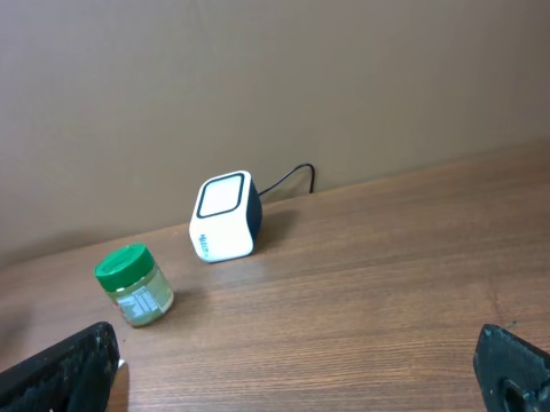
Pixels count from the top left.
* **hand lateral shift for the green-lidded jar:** 8 inches left
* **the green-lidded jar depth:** 17 inches
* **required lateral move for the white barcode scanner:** left
